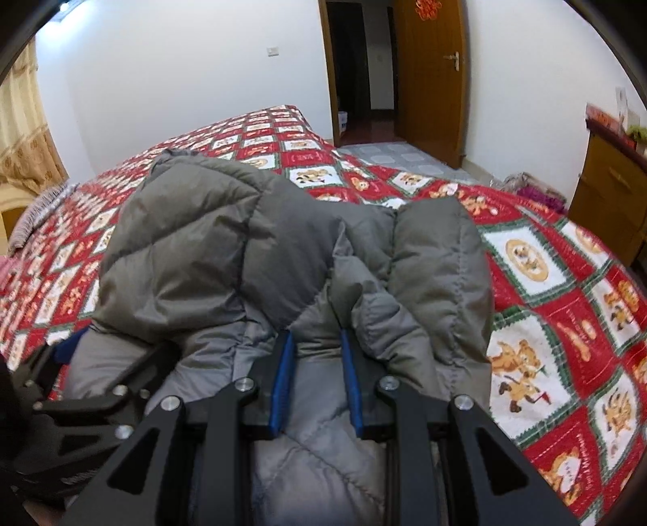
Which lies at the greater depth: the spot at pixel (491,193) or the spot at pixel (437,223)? I'd go with the spot at pixel (491,193).
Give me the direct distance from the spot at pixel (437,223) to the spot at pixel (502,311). 4.0 inches
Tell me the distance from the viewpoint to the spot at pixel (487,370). 3.5 inches or so.
